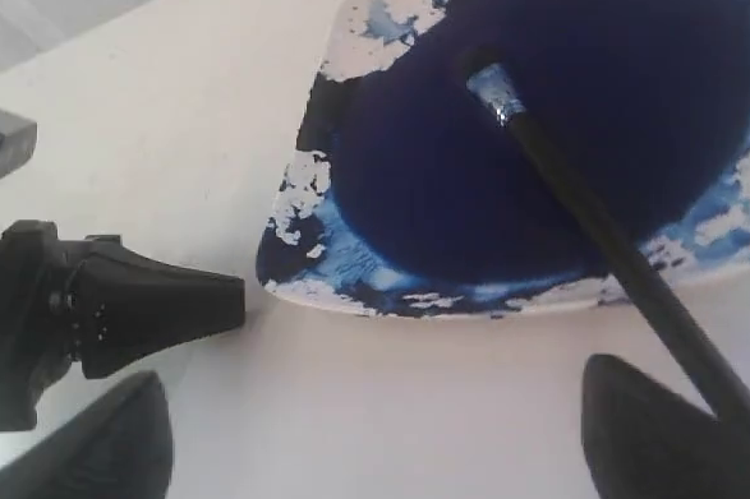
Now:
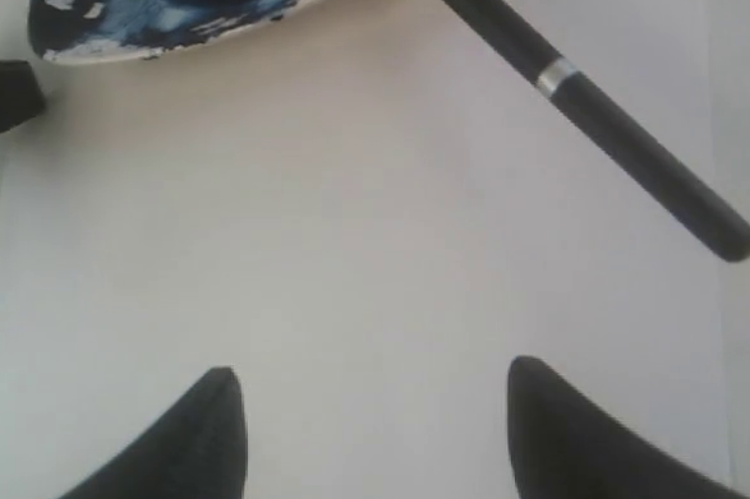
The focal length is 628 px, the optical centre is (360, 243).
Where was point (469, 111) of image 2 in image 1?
hidden
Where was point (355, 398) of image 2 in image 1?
out of view
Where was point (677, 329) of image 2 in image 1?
out of view
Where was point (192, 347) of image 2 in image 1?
out of view
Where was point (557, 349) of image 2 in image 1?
out of view
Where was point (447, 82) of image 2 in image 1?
hidden
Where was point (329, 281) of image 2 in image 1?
out of view
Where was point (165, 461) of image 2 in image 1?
on the gripper
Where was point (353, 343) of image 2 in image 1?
out of view
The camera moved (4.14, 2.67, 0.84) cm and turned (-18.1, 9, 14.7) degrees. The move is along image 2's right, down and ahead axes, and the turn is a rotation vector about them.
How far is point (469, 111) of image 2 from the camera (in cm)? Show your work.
Same point in image 1: hidden, so can't triangulate
Depth: about 20.7 cm
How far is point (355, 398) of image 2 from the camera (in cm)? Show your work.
Same point in image 1: out of view, so can't triangulate
Depth: about 20.6 cm
